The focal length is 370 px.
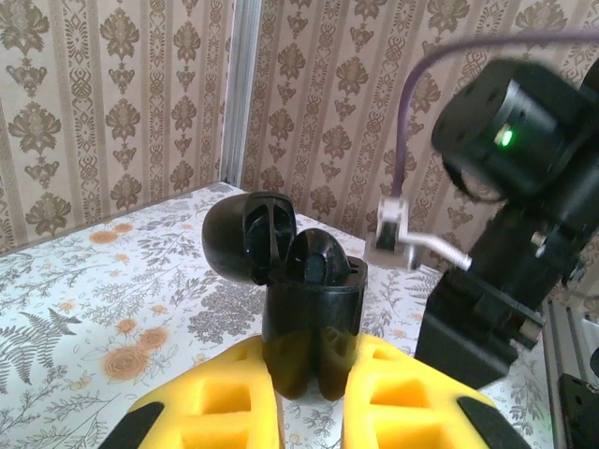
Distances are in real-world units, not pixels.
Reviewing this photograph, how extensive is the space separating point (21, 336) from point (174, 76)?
0.51 meters

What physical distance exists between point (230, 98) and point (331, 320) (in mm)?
846

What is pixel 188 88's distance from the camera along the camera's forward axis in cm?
72.9

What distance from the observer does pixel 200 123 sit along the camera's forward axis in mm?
798

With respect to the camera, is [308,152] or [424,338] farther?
[308,152]

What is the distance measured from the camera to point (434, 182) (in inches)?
27.53

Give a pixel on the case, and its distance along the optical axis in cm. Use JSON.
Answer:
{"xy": [314, 309], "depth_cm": 6.7}

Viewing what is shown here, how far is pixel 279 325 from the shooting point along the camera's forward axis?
7.0 centimetres

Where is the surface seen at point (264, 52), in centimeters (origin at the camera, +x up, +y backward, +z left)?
(37.5, -79.0, 8.3)

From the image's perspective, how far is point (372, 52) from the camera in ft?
2.24

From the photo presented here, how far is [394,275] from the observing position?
2.115 feet

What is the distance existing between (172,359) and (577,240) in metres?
0.39

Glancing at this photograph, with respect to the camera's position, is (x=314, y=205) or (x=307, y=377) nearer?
(x=307, y=377)

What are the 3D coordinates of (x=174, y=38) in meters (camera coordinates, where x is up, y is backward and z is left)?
(0.339, -0.658, 0.233)

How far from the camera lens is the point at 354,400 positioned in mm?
62

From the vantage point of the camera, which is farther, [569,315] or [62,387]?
[569,315]

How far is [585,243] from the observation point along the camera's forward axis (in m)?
0.23

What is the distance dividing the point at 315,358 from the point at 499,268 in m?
0.21
